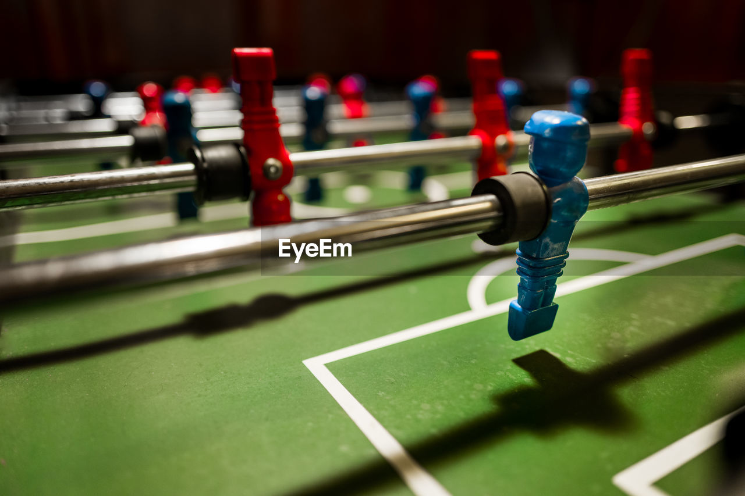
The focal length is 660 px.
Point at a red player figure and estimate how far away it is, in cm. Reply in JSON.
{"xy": [262, 136], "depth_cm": 38.5}
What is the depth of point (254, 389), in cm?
31.3
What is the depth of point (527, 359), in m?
0.33
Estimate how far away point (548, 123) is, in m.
0.28
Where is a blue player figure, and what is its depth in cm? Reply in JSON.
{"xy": [566, 213], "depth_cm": 29.1}
